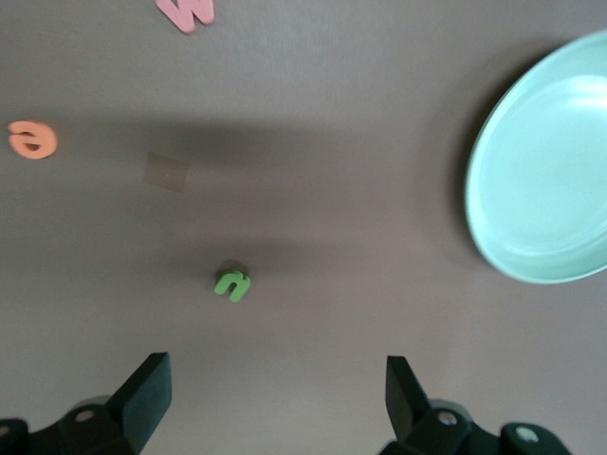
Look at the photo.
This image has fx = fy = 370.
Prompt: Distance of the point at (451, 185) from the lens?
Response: That's 30.4 cm.

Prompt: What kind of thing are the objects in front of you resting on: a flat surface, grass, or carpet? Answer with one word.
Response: Surface

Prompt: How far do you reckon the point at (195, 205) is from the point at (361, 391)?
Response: I'd say 25.3 cm.

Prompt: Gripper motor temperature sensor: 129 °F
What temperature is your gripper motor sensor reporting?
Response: Your gripper motor sensor is reporting 129 °F.

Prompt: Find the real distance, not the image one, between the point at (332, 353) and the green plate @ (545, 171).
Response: Looks like 24.9 cm.

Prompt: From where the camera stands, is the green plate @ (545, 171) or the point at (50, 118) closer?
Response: The point at (50, 118).

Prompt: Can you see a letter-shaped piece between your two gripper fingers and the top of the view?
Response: Yes, you can.

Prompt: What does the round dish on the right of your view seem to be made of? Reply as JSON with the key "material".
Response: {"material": "plastic"}

